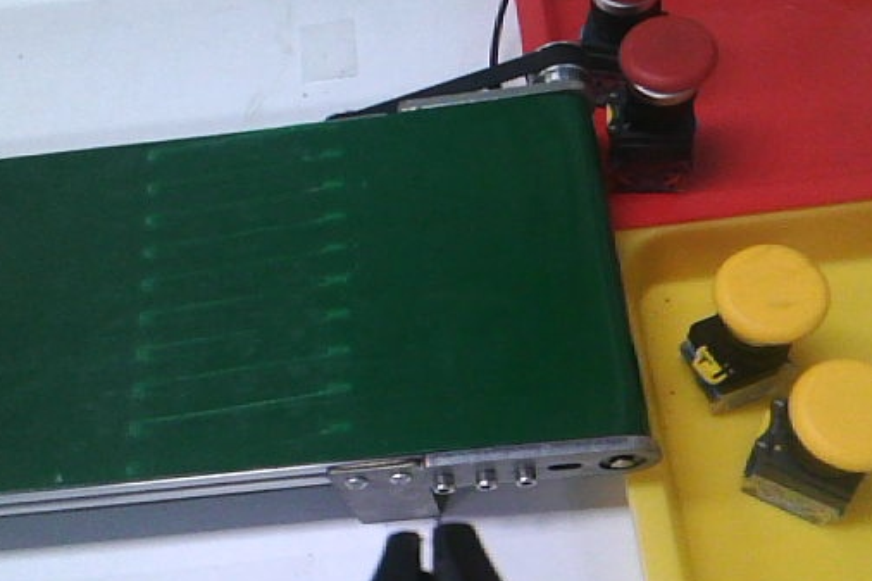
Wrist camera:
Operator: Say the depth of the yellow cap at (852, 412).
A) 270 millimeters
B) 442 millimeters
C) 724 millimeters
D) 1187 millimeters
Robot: A)
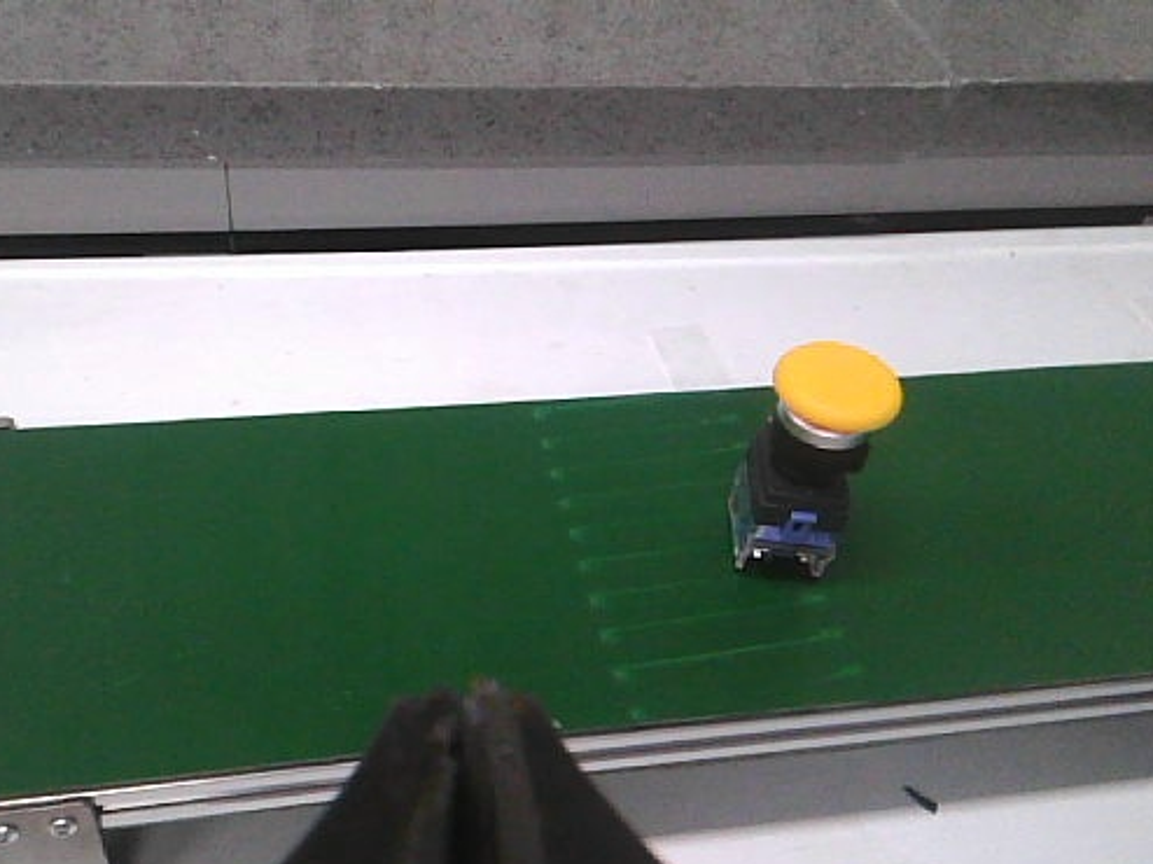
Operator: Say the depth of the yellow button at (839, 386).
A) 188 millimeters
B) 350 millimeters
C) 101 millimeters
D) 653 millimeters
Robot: B)
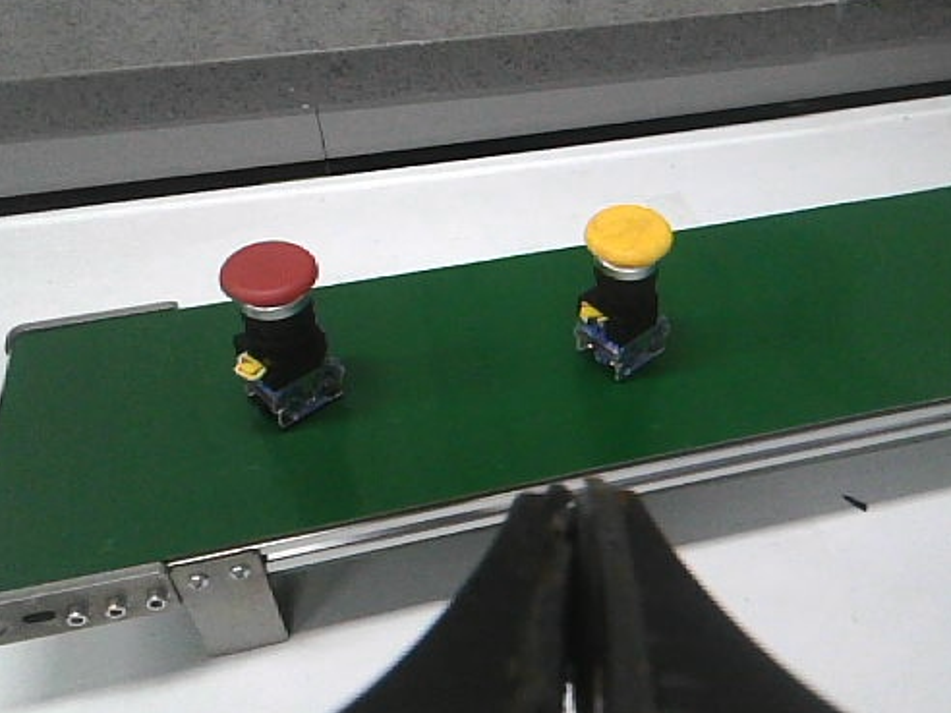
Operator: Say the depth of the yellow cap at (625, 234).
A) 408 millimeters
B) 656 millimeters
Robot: A)
